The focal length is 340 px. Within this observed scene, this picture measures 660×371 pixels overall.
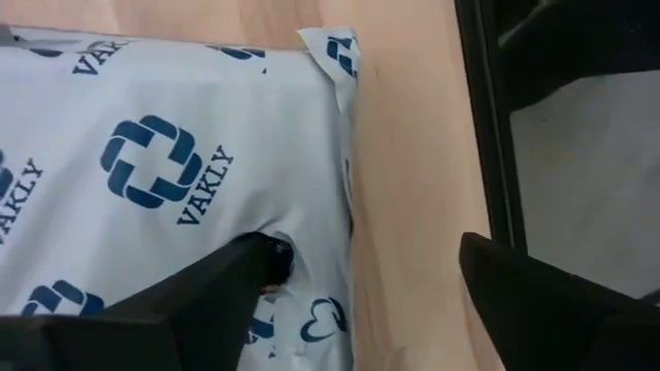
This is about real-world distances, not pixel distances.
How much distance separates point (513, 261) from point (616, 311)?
24 millimetres

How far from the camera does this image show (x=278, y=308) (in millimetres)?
99

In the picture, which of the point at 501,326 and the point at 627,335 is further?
the point at 501,326

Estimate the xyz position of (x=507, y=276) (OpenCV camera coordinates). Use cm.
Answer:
(4.3, 2.2, 8.1)

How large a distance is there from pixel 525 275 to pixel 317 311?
0.056m

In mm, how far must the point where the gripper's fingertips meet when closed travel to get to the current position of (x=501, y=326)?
44

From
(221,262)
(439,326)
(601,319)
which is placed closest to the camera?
(601,319)

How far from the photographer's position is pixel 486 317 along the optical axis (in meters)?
0.092

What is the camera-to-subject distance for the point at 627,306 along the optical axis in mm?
61

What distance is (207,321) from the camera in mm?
69

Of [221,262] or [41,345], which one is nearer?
[41,345]

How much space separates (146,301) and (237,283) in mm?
24

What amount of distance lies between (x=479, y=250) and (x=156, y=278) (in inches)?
3.52

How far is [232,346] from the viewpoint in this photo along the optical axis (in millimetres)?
82

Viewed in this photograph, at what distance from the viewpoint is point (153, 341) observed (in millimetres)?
52

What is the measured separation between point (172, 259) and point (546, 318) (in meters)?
0.092

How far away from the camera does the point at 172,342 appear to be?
0.187ft

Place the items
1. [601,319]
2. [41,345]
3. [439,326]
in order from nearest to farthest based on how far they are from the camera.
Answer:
[41,345], [601,319], [439,326]

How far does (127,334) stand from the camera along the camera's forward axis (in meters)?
0.046

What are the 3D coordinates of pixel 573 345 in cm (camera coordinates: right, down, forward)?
(4.6, 3.0, 6.2)

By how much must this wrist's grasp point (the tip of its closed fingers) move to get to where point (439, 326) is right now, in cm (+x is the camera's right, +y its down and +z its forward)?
(3.0, 3.3, 1.5)

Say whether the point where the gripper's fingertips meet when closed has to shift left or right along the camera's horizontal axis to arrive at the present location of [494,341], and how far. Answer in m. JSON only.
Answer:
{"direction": "right", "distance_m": 0.033}

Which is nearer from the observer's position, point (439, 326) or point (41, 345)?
point (41, 345)

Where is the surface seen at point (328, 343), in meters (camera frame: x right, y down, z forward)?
(-0.001, 0.046, 0.099)

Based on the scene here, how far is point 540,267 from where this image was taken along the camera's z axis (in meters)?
0.078
